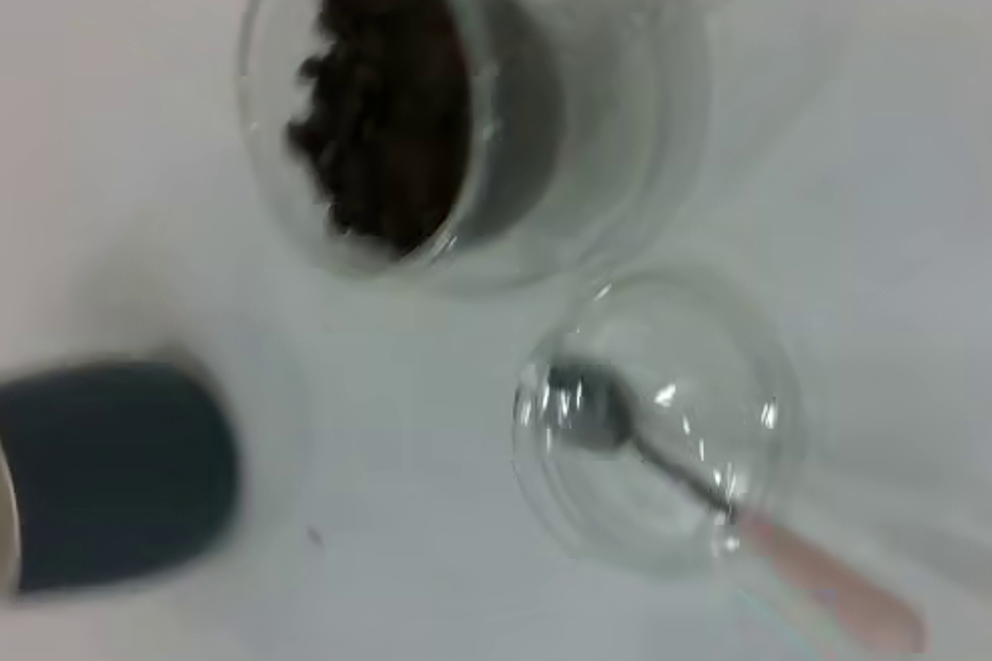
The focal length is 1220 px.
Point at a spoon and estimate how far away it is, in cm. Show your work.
Pixel: (590, 403)
Edge pixels: (550, 374), (899, 652)
Span in pixels = √((899 - 550)² + (652 - 374)²) = 446 px
True span ≈ 12.8 cm
Distance from the camera = focal length × true span / span in pixels = 1220 × 12.8 / 446 = 35.0 cm
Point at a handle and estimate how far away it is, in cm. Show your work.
Pixel: (870, 613)
Edge pixels: (735, 527), (922, 648)
Span in pixels = √((922 - 735)² + (648 - 527)²) = 223 px
True span ≈ 5.8 cm
Distance from the camera = focal length × true span / span in pixels = 1220 × 5.8 / 223 = 31.7 cm
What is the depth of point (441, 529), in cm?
41.1
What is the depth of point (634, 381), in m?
0.348
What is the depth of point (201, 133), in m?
0.452
